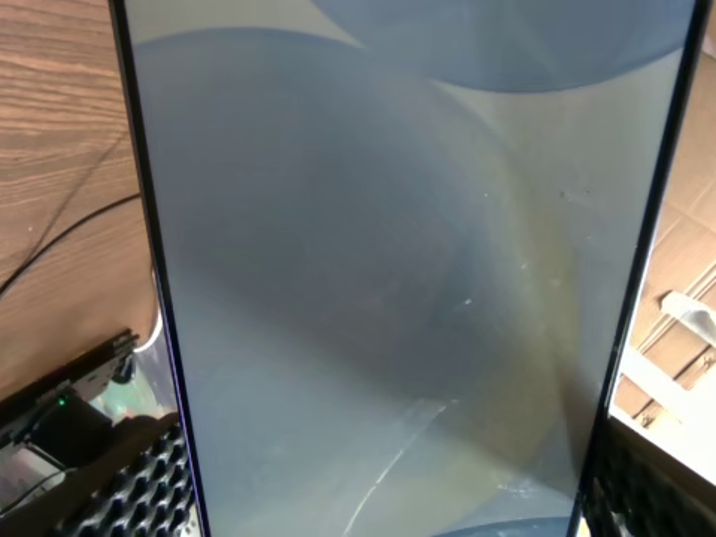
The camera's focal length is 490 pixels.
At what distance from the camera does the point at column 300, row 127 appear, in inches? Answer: roughly 2.6 inches
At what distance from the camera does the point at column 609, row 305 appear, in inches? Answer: roughly 2.8 inches
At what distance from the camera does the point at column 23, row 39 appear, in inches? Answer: roughly 11.7 inches
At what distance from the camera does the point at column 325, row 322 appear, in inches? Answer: roughly 3.0 inches
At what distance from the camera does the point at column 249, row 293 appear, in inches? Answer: roughly 2.9 inches
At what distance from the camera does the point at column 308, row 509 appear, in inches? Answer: roughly 3.5 inches
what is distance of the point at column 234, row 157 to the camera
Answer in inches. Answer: roughly 2.6 inches
